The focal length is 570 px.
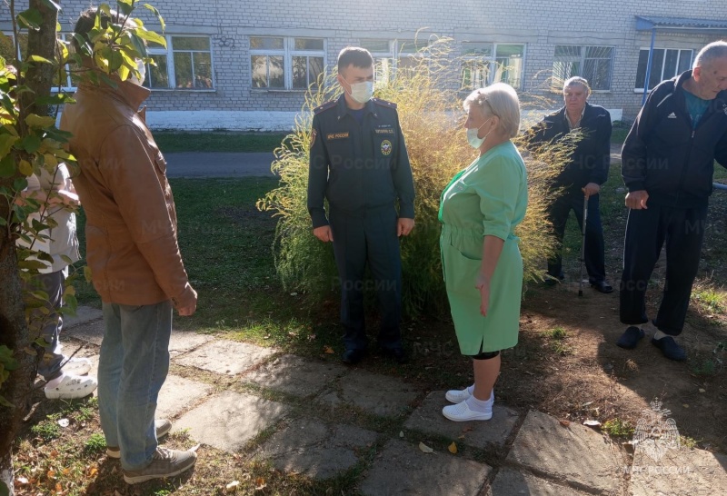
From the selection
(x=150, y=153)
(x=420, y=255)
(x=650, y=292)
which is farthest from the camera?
(x=650, y=292)

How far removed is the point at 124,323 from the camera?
7.87ft

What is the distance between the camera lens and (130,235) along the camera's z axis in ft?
7.39

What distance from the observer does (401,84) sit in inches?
179

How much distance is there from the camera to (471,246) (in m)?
2.86

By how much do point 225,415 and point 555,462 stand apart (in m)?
1.75

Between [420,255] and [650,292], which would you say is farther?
[650,292]

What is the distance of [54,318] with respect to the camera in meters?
2.05

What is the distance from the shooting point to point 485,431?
9.78 ft

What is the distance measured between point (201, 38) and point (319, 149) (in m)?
16.6

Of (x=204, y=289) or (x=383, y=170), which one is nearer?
(x=383, y=170)

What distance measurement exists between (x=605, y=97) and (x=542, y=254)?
19644 mm

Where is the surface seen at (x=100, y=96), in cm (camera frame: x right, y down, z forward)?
(-99, -57, 214)

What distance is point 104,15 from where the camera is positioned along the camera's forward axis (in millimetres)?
1996

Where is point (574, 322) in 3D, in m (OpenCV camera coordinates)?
(1.65, 0.59, 4.44)

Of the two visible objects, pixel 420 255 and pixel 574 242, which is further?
pixel 574 242

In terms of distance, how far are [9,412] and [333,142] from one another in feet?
7.62

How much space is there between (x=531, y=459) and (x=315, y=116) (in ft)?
7.74

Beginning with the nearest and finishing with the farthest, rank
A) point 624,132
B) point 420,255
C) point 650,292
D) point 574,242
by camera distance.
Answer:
point 420,255
point 650,292
point 574,242
point 624,132

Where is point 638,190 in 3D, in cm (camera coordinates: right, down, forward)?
(183, -38, 378)

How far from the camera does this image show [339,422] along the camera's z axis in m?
3.09

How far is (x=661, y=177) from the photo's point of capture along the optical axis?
146 inches

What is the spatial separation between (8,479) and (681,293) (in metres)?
3.89
